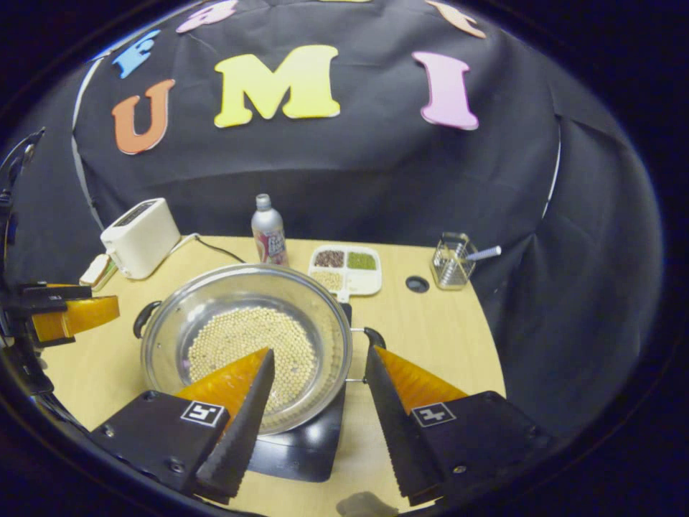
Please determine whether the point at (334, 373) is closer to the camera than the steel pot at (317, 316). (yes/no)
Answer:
Yes.
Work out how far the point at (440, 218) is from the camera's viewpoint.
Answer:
66 centimetres.
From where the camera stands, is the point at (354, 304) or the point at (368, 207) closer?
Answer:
The point at (354, 304).
